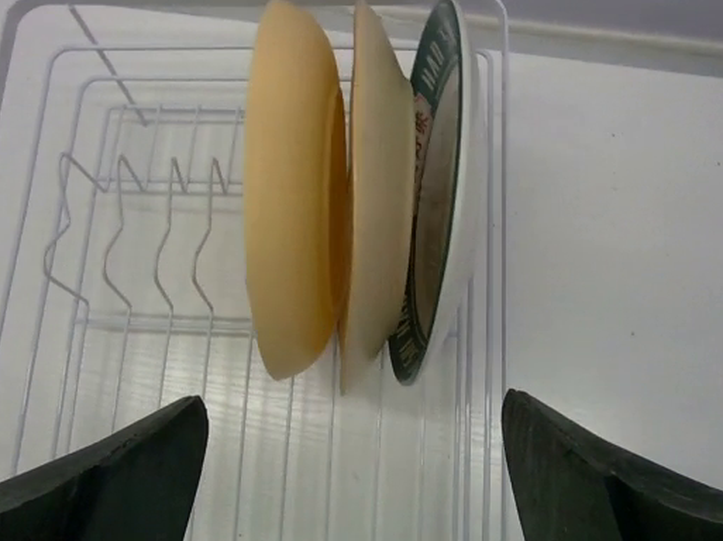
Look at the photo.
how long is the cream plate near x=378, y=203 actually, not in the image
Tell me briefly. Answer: Around 14.4 centimetres long.
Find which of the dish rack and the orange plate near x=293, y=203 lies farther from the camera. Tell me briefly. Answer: It's the dish rack.
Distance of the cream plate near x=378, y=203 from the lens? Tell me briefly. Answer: 21.1 centimetres from the camera.
